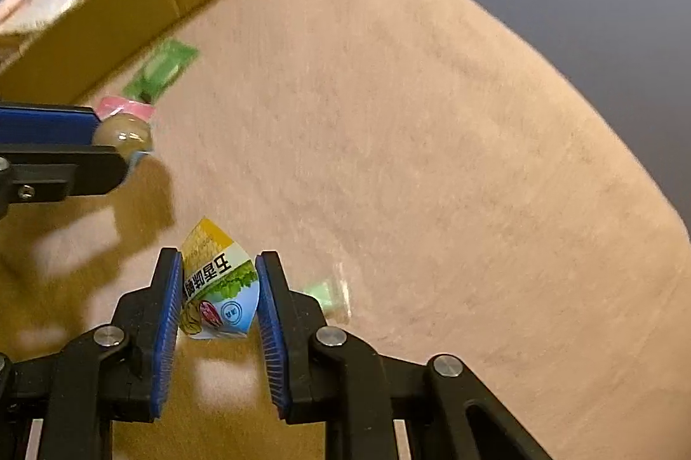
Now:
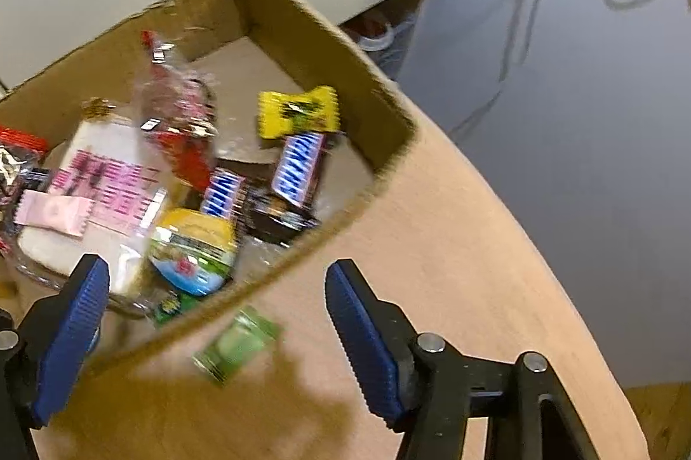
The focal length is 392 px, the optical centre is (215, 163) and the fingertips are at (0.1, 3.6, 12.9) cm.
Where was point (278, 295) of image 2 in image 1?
[197, 26]
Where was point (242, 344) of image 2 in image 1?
[164, 66]
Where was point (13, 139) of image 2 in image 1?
out of view
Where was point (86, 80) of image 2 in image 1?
out of view
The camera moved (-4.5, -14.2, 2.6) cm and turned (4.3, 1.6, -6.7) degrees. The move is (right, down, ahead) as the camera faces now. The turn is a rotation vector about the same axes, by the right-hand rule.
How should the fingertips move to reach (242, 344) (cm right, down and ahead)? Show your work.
Same point in image 1: (164, 66)
Lens distortion: too large to triangulate
Depth: about 19.9 cm
Right of the camera: about 1.5 cm
Down from the camera: about 10.0 cm
From the fingertips = (right, down, depth) - fingertips = (1.5, 10.0, 19.9) - (0.1, 3.6, 12.9) = (1.4, 6.4, 7.0) cm
Would the fingertips close on that exact spot? no
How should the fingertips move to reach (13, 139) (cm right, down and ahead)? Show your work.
Same point in image 1: out of view, so can't triangulate
Depth: about 23.3 cm
Right of the camera: about -13.3 cm
Down from the camera: about -1.6 cm
From the fingertips = (right, down, depth) - fingertips = (-13.3, -1.6, 23.3) - (0.1, 3.6, 12.9) = (-13.4, -5.2, 10.4) cm
Would the fingertips close on that exact spot? no
